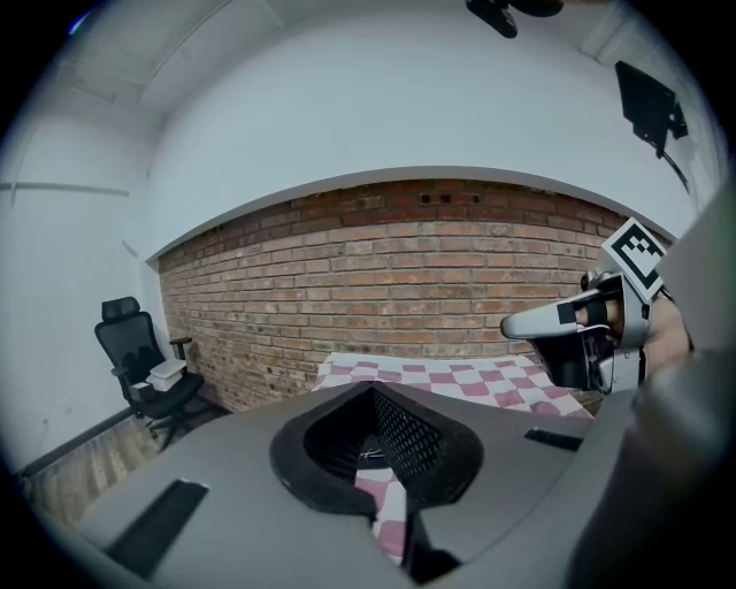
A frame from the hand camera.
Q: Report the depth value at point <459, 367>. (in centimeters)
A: approx. 57.8 cm
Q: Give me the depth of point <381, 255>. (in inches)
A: approx. 25.4 in
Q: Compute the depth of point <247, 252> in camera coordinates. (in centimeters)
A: approx. 76.5 cm
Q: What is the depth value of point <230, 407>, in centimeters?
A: approx. 104.6 cm
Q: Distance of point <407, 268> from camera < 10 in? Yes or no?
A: no
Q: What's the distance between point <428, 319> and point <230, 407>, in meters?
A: approx. 1.625 m
